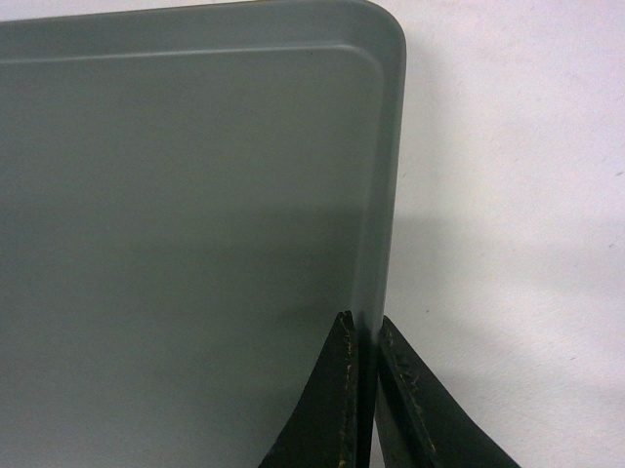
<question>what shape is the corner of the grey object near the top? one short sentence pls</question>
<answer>It is rounded.</answer>
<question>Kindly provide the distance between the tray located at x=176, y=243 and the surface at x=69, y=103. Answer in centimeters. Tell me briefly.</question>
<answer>Around 10.2 cm.</answer>
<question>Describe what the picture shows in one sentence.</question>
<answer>A close-up of an empty-looking grey tray-like object with a raised rim on a pale surface, with dark gripper fingers at the rim.</answer>
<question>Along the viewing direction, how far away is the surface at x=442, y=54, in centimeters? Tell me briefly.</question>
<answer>Depth: 17.0 cm.</answer>
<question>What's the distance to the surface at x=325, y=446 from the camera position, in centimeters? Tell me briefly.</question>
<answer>Roughly 6.1 cm.</answer>
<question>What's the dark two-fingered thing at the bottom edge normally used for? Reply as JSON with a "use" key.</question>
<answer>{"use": "gripping and picking up objects"}</answer>
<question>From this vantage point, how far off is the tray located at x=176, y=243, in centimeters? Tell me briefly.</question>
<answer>12.7 cm, roughly.</answer>
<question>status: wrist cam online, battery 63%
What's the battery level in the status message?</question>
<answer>63%</answer>
